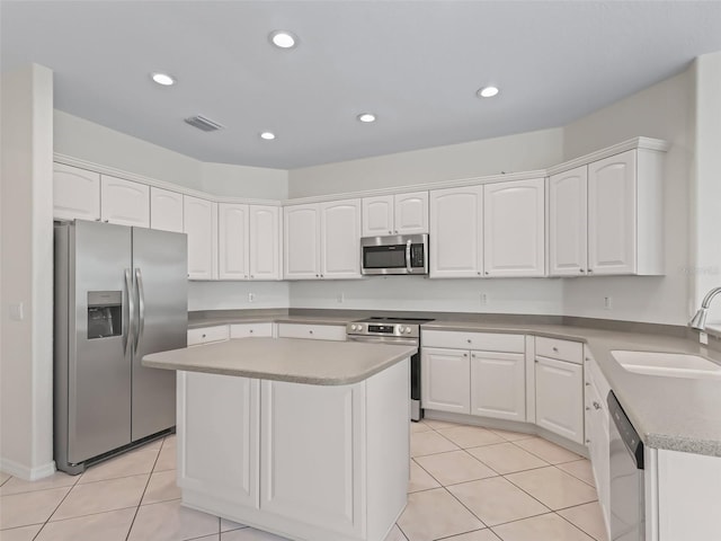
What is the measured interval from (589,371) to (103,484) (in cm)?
314

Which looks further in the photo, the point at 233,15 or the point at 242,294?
the point at 242,294

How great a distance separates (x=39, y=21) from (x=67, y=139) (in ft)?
4.47

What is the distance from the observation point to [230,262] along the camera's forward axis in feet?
14.2

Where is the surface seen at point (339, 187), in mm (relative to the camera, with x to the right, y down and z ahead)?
(-248, -987, 4691)

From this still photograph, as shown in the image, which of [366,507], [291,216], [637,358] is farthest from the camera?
[291,216]

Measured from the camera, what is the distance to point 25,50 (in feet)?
7.81

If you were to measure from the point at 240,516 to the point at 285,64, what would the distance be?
2637 millimetres

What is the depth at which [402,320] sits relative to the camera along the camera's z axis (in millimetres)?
3875

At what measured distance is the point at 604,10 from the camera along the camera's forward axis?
2027mm

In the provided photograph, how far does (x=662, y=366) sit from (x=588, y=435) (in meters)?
0.74

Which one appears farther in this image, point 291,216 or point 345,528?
point 291,216

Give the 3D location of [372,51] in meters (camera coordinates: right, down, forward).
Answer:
(0.07, -1.33, 2.38)

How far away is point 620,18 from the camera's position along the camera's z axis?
6.86 ft

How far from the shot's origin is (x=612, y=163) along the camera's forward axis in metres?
2.82

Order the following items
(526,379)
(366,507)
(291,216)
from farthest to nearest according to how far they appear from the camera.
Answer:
1. (291,216)
2. (526,379)
3. (366,507)

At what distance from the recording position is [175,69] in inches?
101

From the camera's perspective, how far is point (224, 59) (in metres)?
2.45

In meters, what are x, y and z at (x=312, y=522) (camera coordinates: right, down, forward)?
(-0.22, 1.17, 1.83)

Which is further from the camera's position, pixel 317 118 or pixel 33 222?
pixel 317 118

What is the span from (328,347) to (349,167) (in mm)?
2854

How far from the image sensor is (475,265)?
3684 mm

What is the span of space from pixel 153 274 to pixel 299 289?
1.98 meters
